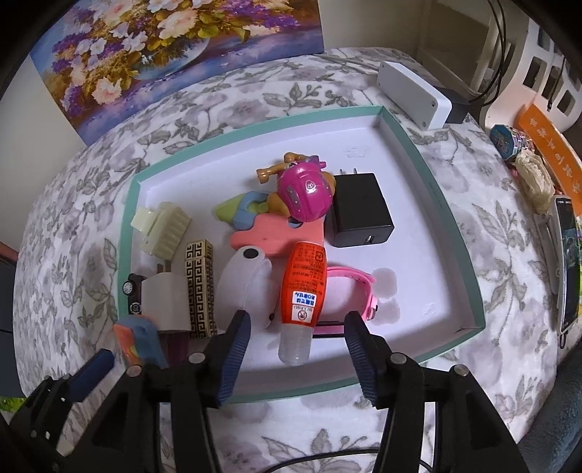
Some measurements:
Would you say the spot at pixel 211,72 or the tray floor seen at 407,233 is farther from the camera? The spot at pixel 211,72
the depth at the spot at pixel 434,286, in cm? 15.6 cm
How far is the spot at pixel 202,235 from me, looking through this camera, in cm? 19.2 cm
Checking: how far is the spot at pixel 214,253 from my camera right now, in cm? 18.5 cm
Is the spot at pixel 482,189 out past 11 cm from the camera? Yes
